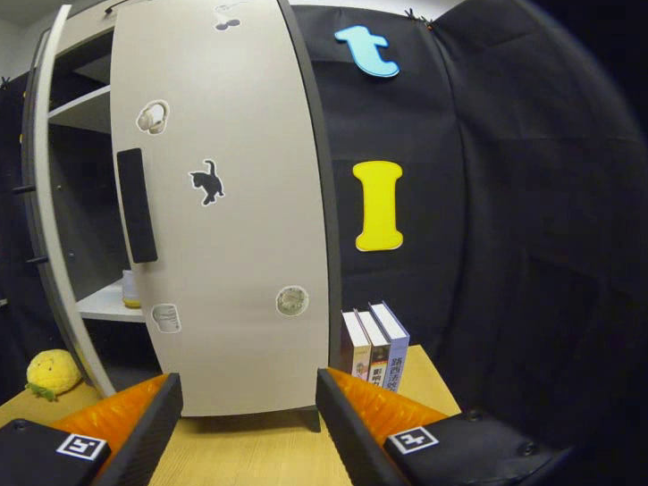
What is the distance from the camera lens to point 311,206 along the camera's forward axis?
0.335 metres

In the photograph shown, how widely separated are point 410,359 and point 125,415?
774mm

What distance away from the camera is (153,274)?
30.6 centimetres

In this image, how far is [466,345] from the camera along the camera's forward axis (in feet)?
2.874

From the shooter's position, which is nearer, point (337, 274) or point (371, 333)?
point (337, 274)

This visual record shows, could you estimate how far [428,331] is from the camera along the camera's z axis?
94.3 centimetres

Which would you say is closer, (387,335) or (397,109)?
(387,335)

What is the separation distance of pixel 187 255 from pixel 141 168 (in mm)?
132

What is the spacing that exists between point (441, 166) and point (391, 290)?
46.8 centimetres

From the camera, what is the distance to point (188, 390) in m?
0.351

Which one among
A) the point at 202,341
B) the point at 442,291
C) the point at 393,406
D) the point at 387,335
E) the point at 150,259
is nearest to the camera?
the point at 393,406

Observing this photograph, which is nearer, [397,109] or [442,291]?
[397,109]

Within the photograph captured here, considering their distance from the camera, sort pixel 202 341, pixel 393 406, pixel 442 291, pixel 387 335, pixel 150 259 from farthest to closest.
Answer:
1. pixel 442 291
2. pixel 387 335
3. pixel 202 341
4. pixel 150 259
5. pixel 393 406

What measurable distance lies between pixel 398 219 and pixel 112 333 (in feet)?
2.752

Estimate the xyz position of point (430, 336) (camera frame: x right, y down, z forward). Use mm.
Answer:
(415, 373, 951)

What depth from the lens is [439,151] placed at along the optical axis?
82.7 centimetres

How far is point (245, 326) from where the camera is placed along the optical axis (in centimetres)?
34.9

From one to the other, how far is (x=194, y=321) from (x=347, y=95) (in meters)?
0.766

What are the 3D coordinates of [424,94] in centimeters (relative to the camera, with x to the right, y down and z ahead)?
(37.7, -54.4, 79.0)

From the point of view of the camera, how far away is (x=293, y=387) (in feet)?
1.275

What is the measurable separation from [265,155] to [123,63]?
26.1cm

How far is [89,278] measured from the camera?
1.486 feet

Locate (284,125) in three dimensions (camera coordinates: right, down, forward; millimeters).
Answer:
(-38, -157, 309)
